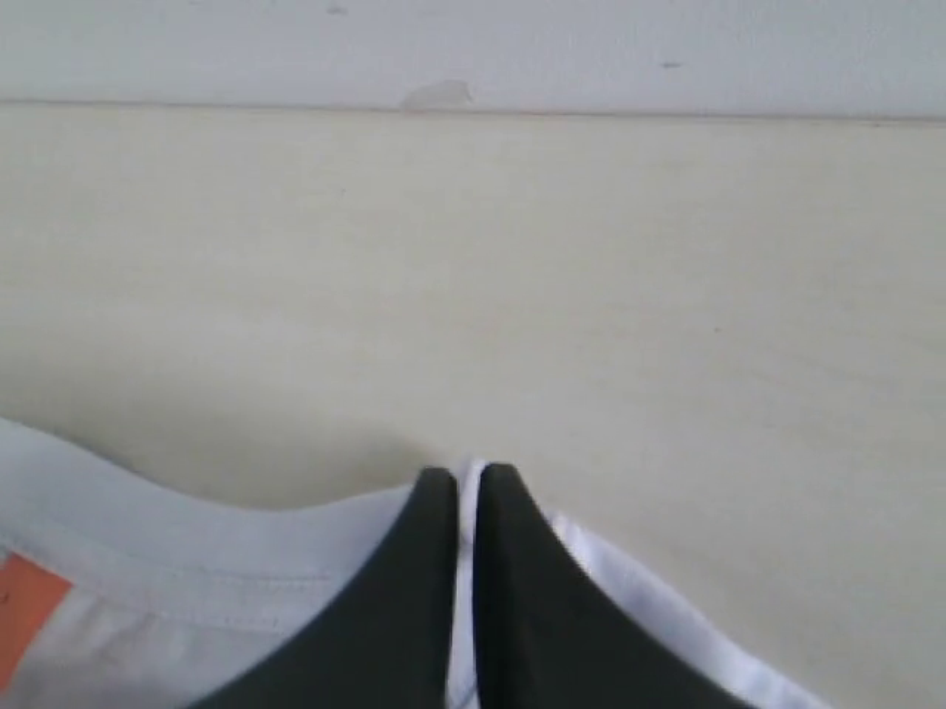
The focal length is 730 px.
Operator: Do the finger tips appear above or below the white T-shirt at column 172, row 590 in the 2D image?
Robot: Above.
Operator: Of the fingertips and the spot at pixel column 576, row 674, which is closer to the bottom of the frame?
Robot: The spot at pixel column 576, row 674.
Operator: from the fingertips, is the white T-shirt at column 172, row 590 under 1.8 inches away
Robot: No.
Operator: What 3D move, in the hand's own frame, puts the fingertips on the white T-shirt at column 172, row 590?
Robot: 2.4 inches left; 1.4 inches down; 1.0 inches forward.
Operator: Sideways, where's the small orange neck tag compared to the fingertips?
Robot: 3.7 inches left.
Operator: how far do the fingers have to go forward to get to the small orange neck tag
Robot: About 1.1 inches.
